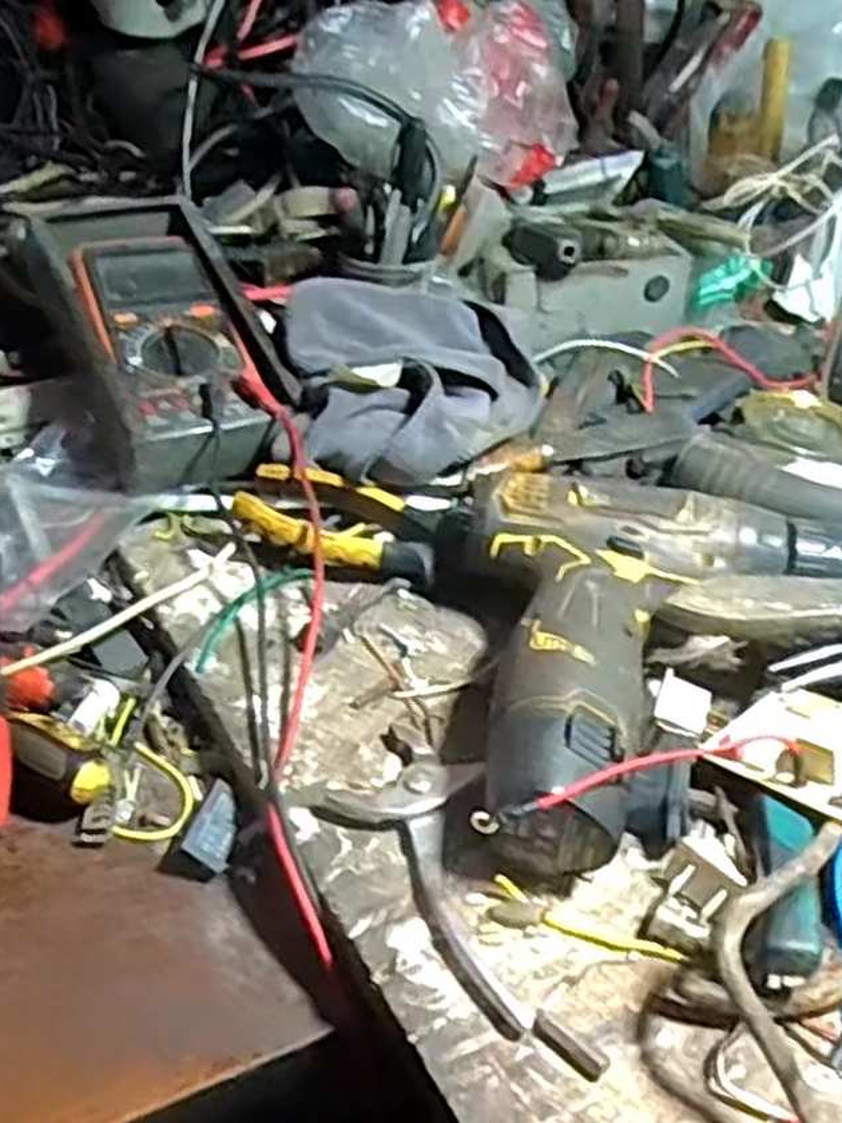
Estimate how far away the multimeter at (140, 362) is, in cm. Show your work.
Edges: (106, 197), (226, 482)
True span ≈ 18.4 cm
Span in pixels = √((226 - 106)² + (482 - 197)²) = 309 px
Focal length ≈ 1020 px
Depth = focal length × true span / span in pixels = 1020 × 18.4 / 309 = 60.7 cm
